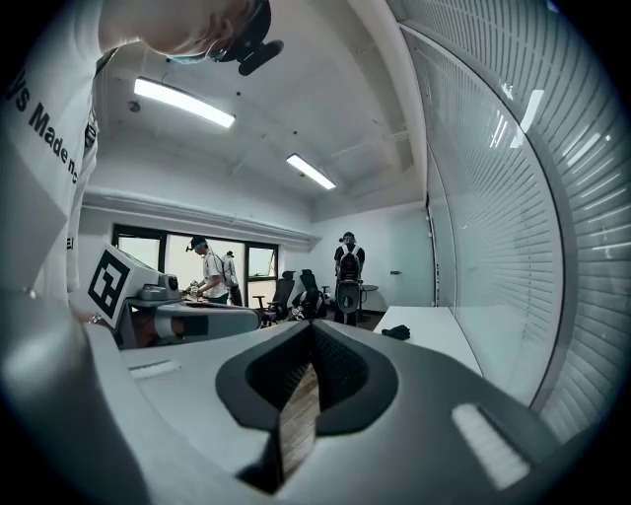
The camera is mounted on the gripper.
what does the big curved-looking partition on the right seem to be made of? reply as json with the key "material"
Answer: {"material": "glass"}
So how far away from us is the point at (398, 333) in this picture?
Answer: Approximately 2.5 ft.
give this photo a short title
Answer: fisheye view of a busy white room
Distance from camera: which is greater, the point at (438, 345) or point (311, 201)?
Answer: Point (311, 201).
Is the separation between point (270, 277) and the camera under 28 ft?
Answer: Yes.
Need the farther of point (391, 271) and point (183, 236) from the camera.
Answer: Point (391, 271).
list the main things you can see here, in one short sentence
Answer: there are a few people, some office chairs, ceiling lights, windows, a white table with a dark item on it, a black and white square marker and part of a gripper up close.
